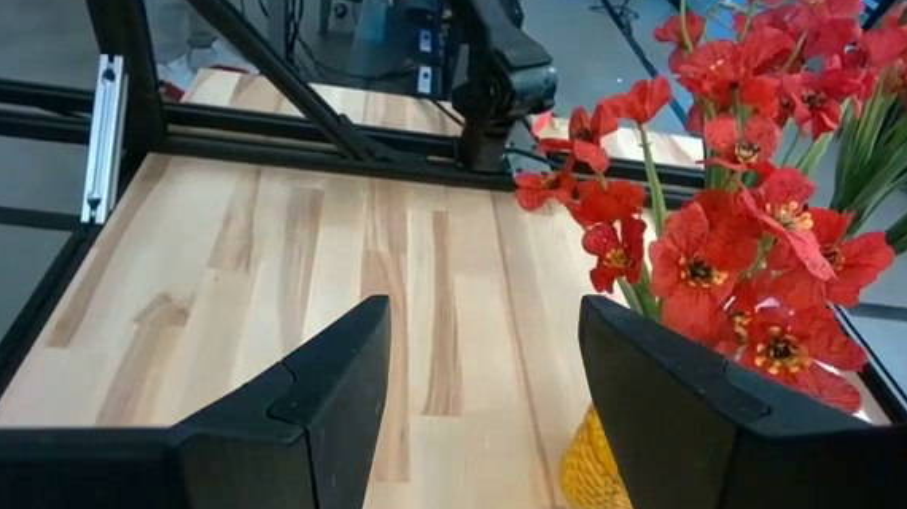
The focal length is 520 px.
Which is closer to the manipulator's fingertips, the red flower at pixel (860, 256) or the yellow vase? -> the red flower
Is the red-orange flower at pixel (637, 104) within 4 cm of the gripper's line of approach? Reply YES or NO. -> NO
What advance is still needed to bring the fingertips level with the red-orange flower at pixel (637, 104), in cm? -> approximately 12.3 cm
